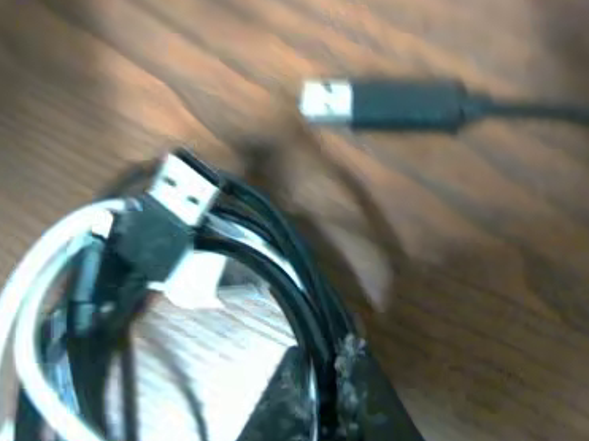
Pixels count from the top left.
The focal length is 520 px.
From where the camera stands, is point x=551, y=127 or point x=110, y=2 closer? point x=551, y=127
Give the range difference of point x=126, y=70 relative to point x=434, y=84. Give it in cm. 2.3 cm
For this image, determine the depth of the black USB plug near x=400, y=103. Give it in cm. 13.2 cm
How far away does point x=43, y=259 sit from the point where this was shot, in cm? 13.9 cm
What's the range from the camera to point x=35, y=373, in cm? 13.2 cm
At what distance from the camera does point x=575, y=183 appear, in cm? 12.4 cm
